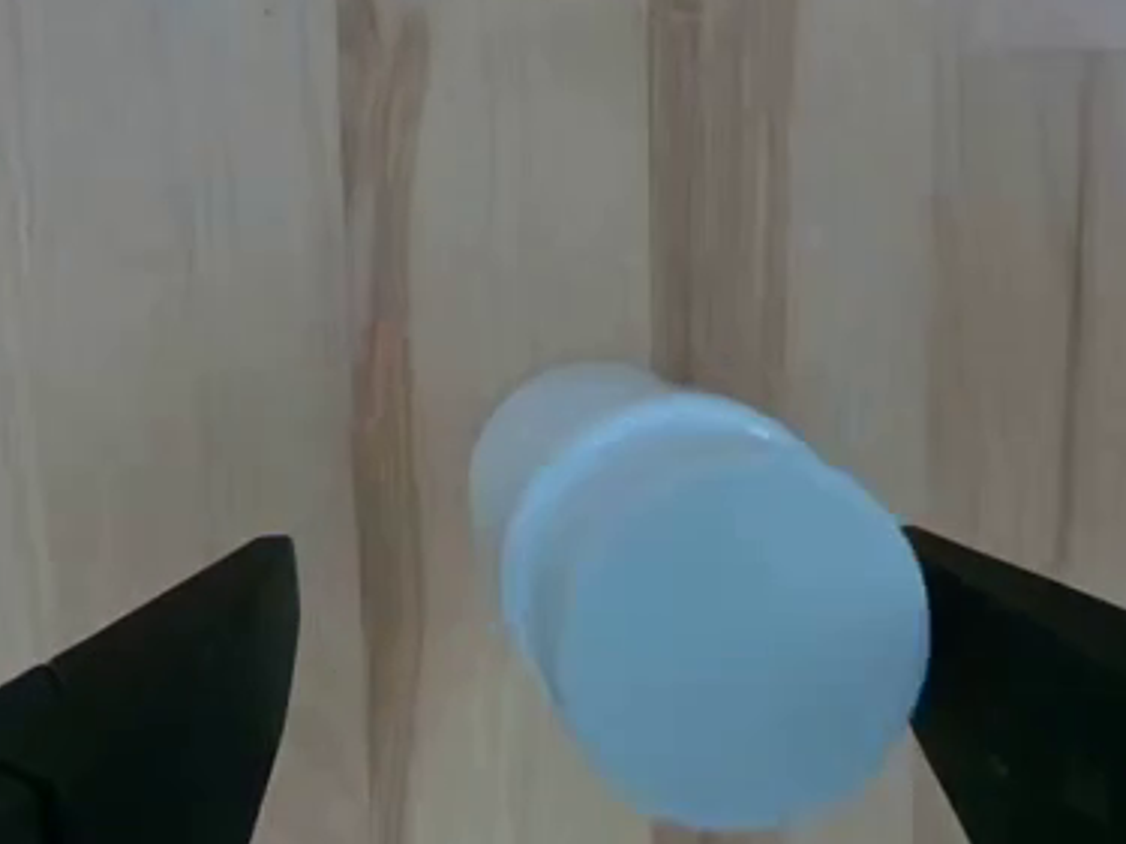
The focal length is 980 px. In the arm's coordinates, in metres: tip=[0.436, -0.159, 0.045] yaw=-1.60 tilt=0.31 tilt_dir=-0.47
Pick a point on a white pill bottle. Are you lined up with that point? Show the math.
White pill bottle: at (704, 590)
Spot straight below the gripper: (578, 561)
Error right in the picture ≈ 0.007 m
Error up in the picture ≈ 0.003 m
Picture right, in the arm's axes = (cos(yaw), sin(yaw)) = (cos(-1.60), sin(-1.60)) = (-0.029, -1.000)
Picture up, in the arm's axes = (-sin(yaw), cos(yaw)) = (1.000, -0.029)
Move = error right × picture right + error up × picture up = 0.007 × (-0.029, -1.000) + 0.003 × (1.000, -0.029) = (0.003, -0.007) m
Goal = tip + move = (0.436, -0.159) + (0.003, -0.007) = (0.439, -0.166) m
Distance to move = √(0.003² + (-0.007)²) = 0.008 m
Lined up (within 0.02 m)? 0.008 < 0.02, so yes
